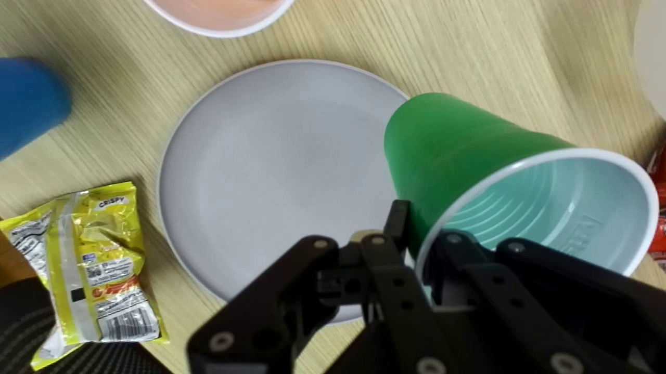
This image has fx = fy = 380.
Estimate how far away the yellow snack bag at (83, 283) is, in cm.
32.9
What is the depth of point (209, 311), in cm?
40.7
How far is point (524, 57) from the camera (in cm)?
30.4
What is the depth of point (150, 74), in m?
0.308
